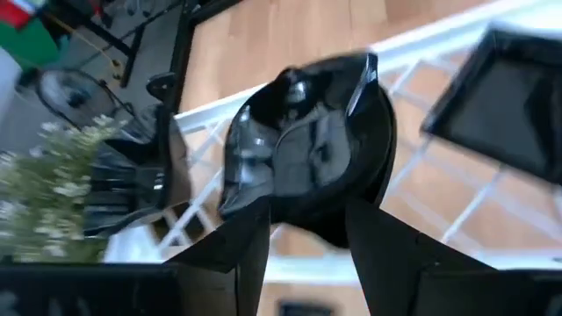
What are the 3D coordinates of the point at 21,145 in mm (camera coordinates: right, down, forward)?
(-2910, -174, 3124)

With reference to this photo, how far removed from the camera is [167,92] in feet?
1.82

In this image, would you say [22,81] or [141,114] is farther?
[22,81]

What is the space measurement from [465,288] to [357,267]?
0.05m

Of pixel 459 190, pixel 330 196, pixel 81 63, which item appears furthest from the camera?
pixel 81 63

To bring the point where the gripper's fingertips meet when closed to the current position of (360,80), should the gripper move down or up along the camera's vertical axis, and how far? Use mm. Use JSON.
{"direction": "up", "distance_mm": 61}

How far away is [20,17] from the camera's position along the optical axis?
1935 millimetres

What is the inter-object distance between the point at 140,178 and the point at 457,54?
0.26 meters

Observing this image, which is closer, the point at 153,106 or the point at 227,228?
the point at 227,228

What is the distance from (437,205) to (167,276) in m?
0.28

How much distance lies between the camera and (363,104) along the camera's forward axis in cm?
14.3

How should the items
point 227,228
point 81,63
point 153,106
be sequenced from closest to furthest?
1. point 227,228
2. point 153,106
3. point 81,63

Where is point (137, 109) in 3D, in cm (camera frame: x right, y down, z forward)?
(-122.3, -43.3, 236.8)

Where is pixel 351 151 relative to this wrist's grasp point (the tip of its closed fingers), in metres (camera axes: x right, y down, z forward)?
(0.022, -0.024, 0.026)

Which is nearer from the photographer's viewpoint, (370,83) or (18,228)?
(370,83)

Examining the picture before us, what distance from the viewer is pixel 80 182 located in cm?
24.7

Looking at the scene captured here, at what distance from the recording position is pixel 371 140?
0.13m

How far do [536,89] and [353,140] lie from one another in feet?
0.27

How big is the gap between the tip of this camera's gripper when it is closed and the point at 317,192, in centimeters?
2.6

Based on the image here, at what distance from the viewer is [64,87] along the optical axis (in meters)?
2.18

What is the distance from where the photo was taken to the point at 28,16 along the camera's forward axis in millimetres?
1919

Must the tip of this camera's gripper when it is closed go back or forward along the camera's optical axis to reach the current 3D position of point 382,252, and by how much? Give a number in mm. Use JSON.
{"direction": "back", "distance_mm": 34}

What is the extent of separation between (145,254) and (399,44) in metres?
0.24

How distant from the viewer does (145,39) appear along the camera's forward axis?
2764 mm

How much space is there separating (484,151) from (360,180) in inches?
2.25

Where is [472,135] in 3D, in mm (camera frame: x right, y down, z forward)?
(87, -12, 130)

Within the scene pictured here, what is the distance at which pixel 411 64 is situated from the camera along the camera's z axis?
0.17m
